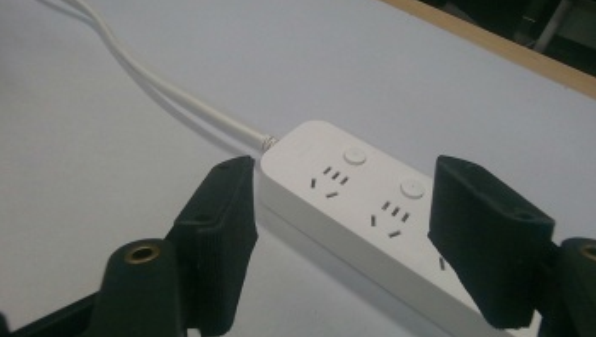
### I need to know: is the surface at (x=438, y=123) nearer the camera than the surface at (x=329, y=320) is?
No

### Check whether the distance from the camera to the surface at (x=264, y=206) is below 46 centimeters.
Yes

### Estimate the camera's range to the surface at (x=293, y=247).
The surface at (x=293, y=247) sits about 22.4 centimeters away.

